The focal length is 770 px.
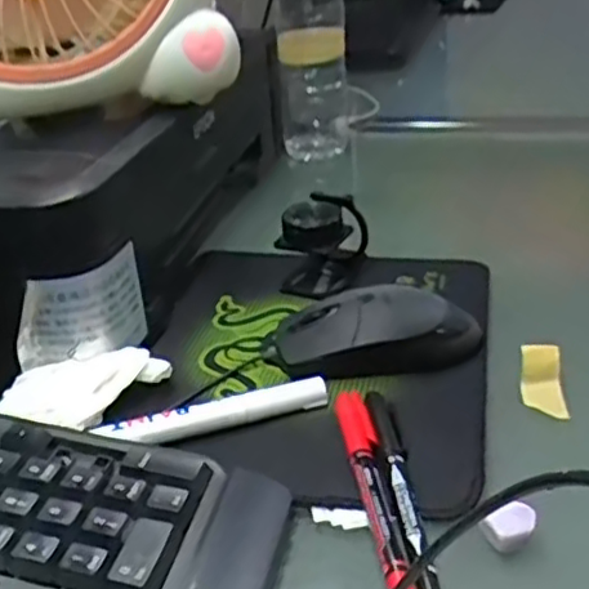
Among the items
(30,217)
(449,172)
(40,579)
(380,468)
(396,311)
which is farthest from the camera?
(449,172)

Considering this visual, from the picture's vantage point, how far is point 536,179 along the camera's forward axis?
33.23 inches

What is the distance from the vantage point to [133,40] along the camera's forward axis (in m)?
0.44

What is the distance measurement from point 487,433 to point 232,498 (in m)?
0.14

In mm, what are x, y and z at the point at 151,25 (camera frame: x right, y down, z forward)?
(-82, -154, 441)

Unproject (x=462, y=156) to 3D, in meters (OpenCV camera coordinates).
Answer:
(0.194, -0.160, 0.907)

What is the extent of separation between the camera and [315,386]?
0.40 m

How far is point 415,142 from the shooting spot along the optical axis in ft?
3.09

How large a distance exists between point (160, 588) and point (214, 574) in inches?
1.01

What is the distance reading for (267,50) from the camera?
678 mm

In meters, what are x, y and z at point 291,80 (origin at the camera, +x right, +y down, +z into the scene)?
(-0.003, -0.200, 0.725)

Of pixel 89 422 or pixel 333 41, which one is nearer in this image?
pixel 89 422

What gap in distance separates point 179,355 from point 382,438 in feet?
0.48

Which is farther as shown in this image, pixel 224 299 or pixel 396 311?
pixel 224 299

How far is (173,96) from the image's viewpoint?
47.8 centimetres

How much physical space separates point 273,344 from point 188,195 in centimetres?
13.7

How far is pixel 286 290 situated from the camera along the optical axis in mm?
520

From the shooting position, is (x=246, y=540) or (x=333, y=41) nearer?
(x=246, y=540)

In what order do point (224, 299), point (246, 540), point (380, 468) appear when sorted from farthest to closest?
point (224, 299) > point (380, 468) > point (246, 540)

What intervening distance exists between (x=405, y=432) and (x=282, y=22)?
1.502ft

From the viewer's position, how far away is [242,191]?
67.4 cm

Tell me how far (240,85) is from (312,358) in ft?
1.01

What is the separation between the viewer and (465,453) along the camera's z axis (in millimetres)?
368
